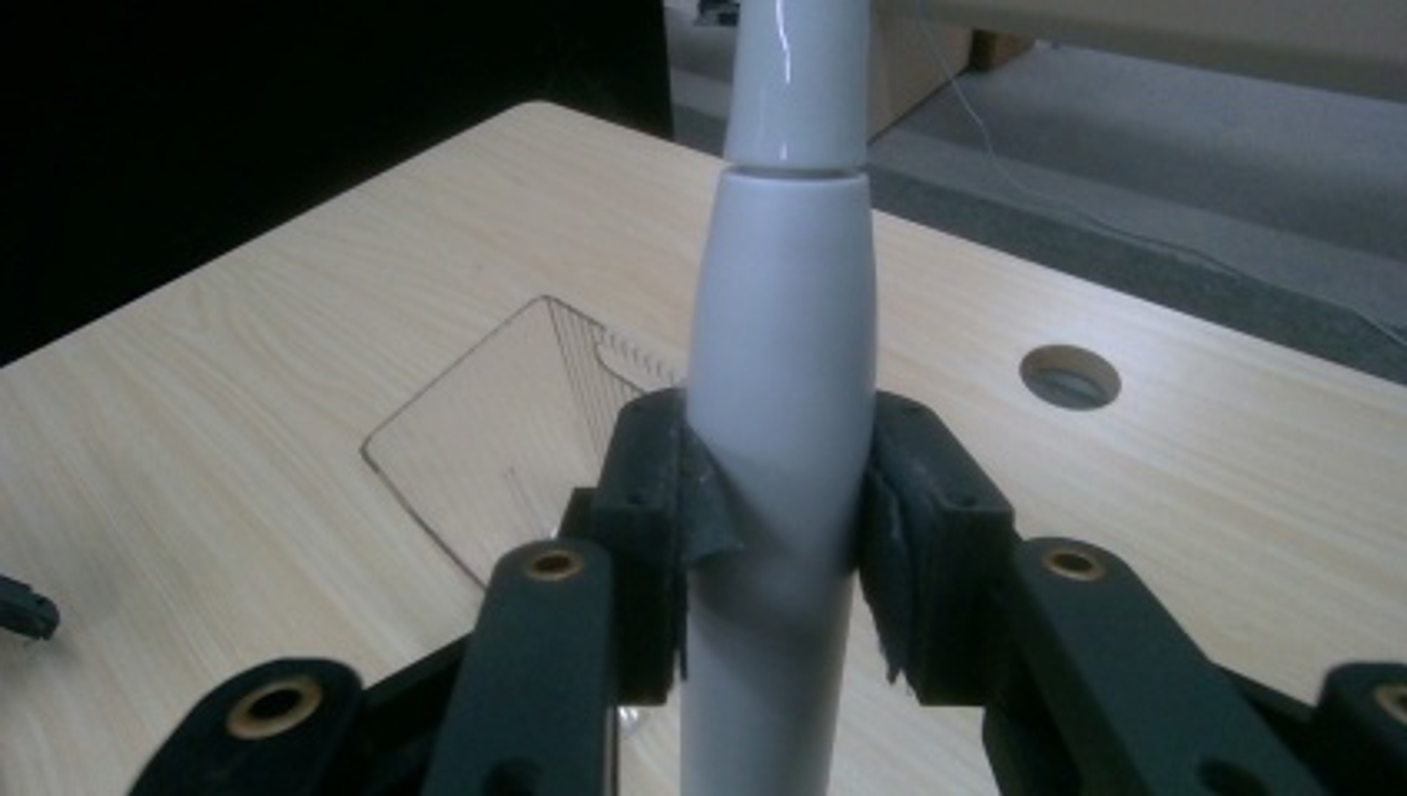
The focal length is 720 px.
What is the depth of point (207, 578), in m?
0.34
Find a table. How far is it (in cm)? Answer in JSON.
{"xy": [250, 383], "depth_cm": 44.1}
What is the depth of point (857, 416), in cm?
8.9
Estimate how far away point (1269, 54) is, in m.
1.21
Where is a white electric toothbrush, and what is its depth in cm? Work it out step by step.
Pixel: (781, 383)
Edges: (688, 396), (873, 400)
Span in pixels = sqrt((873 - 688)**2 + (400 - 396)**2) = 185 px
Real span ~ 2.3 cm
Depth = focal length * real span / span in pixels = 720 * 2.3 / 185 = 9.0 cm
